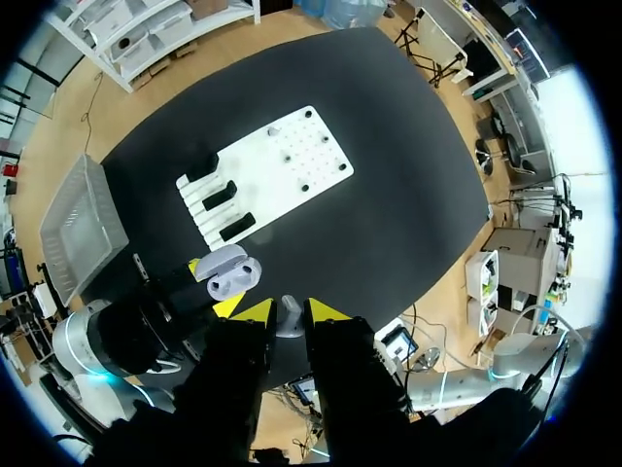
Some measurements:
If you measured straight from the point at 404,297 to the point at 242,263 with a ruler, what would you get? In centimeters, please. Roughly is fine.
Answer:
Somewhere around 39 cm.
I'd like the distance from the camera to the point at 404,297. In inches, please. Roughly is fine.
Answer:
The camera is 16 in from the point at 404,297.
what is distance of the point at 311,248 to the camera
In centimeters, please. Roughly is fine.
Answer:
About 37 cm from the camera.
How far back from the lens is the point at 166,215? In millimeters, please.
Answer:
Roughly 333 mm.
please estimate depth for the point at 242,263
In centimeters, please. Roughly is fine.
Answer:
Maybe 16 cm.
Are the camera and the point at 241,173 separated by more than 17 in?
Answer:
nope
